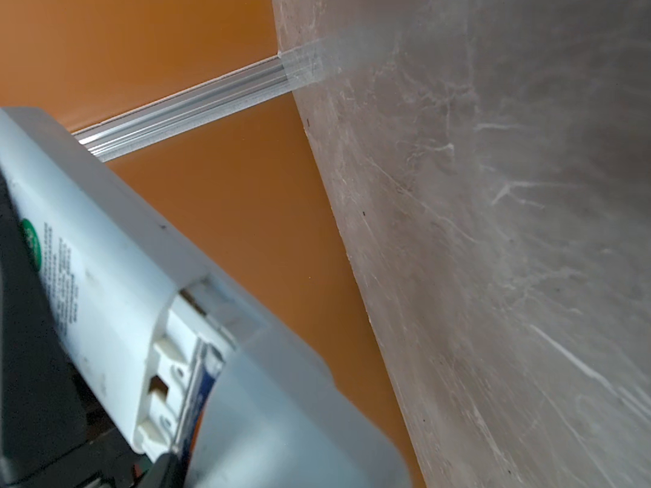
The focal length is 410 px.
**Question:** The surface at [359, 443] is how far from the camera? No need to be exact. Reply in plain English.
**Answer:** The camera is separated from the surface at [359, 443] by 7 cm.

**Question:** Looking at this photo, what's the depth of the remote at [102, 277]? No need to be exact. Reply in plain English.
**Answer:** From the lens, the remote at [102, 277] is about 9 cm away.

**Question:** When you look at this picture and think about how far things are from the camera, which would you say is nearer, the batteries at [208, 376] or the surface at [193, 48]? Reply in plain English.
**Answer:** Comparing how far the batteries at [208, 376] and the surface at [193, 48] are from the camera, the nearer is the batteries at [208, 376].

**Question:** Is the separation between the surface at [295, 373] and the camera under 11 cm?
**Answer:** Yes.

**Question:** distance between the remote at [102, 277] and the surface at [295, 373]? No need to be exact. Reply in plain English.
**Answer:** Taking depth into account, the remote at [102, 277] and the surface at [295, 373] are 5 cm apart.

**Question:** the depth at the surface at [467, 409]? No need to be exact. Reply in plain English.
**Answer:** The image puts the surface at [467, 409] at a depth of 26 cm.

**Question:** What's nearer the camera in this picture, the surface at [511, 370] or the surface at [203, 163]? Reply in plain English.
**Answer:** Out of the surface at [511, 370] and the surface at [203, 163], closest to the camera is the surface at [511, 370].

